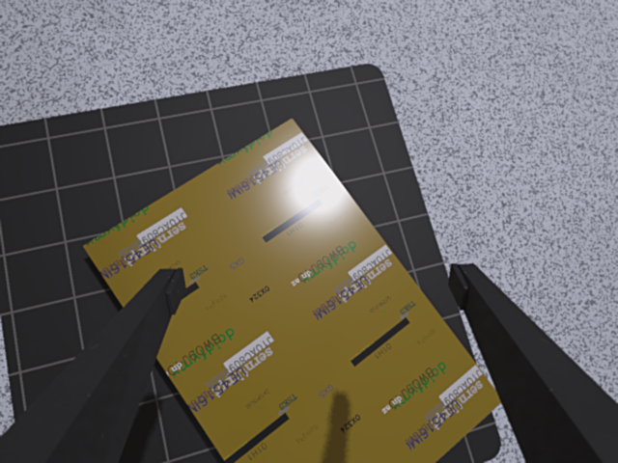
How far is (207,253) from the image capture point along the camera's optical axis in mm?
281

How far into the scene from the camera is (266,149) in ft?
0.987

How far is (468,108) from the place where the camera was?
1.133ft

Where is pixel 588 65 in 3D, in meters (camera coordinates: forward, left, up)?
(0.368, -0.223, 0.133)

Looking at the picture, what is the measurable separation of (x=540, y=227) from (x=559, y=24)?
174mm

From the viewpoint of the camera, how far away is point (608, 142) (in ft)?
1.162

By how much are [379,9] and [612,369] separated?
30.9 cm

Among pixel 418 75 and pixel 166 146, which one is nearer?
pixel 166 146

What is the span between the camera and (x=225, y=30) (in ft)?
1.097

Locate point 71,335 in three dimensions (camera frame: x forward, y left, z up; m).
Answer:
(0.275, 0.141, -0.062)

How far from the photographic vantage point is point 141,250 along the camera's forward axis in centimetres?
27.7

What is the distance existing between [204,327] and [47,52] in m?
0.217

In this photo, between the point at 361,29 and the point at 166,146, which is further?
the point at 361,29

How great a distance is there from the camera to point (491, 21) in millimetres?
366

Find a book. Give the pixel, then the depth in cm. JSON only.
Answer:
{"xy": [295, 316], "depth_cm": 27.9}

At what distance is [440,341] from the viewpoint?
0.287 meters

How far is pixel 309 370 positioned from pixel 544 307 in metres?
0.170
